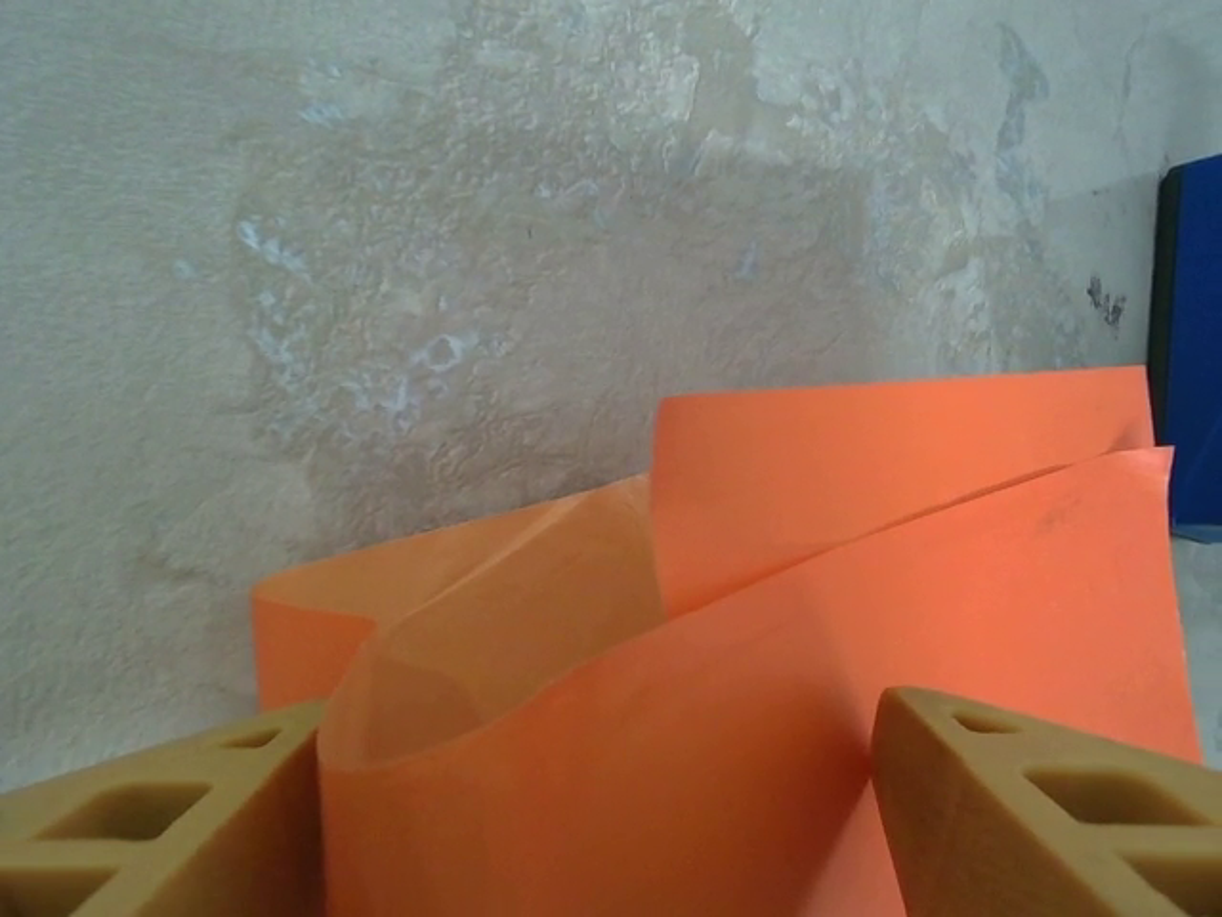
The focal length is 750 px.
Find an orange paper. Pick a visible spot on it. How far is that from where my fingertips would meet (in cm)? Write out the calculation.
Where the fingertips would meet: pixel (609, 725), depth ≈ 9.4 cm
Orange paper: pixel (634, 705), depth ≈ 7.6 cm
Forward = object depth - fingertip depth = 7.6 - 9.4 = -1.8 cm
Right of the fingertips ≈ 0.2 cm
Down from the fingertips ≈ -0.9 cm
Total distance = sqrt(forward^2 + right^2 + down^2) = sqrt((-1.8)^2 + 0.2^2 + (-0.9)^2) = 2.0 cm
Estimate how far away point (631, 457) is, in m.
0.157
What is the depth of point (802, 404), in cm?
9.7
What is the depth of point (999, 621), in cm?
10.9
